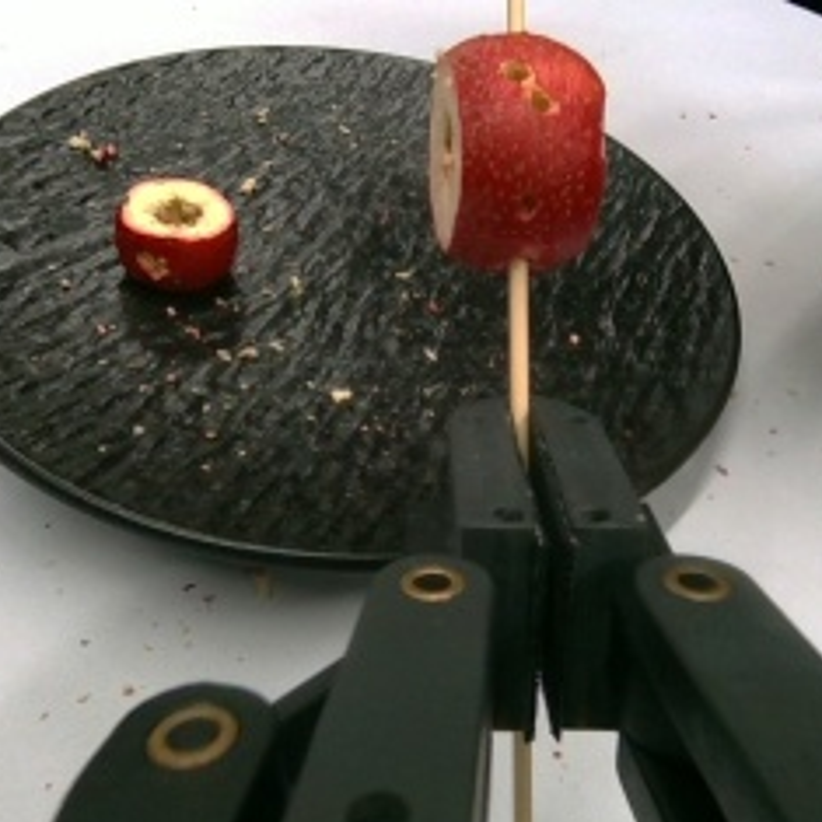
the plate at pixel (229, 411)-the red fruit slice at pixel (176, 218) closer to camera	plate
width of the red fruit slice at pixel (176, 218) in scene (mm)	28
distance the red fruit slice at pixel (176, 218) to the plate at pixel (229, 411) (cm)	6.0
